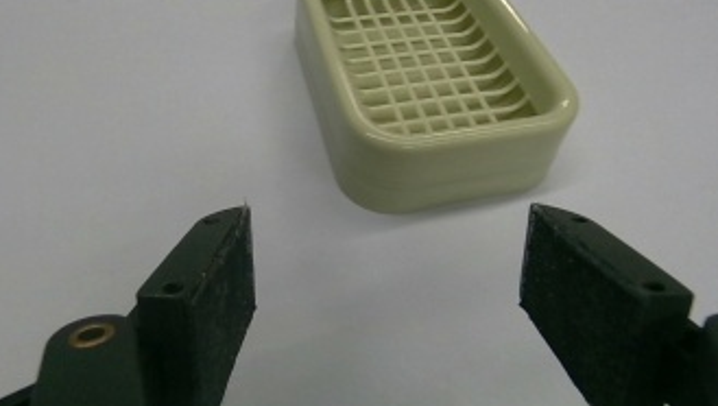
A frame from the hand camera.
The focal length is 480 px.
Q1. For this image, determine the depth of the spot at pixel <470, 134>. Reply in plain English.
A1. About 15.6 cm.

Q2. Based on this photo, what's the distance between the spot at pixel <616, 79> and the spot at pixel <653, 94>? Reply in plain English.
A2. It's about 1.7 cm.

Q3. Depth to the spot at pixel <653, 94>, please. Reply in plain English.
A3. About 22.3 cm.

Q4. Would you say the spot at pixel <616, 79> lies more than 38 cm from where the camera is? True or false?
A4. False

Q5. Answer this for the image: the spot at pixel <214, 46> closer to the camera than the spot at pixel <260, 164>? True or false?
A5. False

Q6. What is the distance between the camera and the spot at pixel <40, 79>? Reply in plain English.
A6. Close to 20.0 cm.

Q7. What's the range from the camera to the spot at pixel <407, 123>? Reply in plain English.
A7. Its depth is about 17.5 cm.

